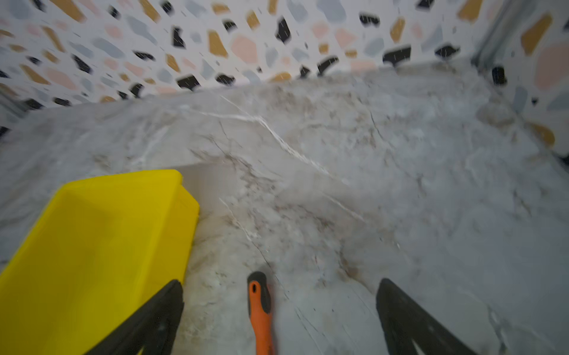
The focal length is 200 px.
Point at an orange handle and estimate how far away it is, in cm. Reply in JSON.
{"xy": [260, 311], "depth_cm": 20.4}
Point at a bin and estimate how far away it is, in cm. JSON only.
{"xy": [92, 246], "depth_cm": 29.0}
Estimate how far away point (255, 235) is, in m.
0.273
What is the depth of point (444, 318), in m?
0.197
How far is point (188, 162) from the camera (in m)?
0.366
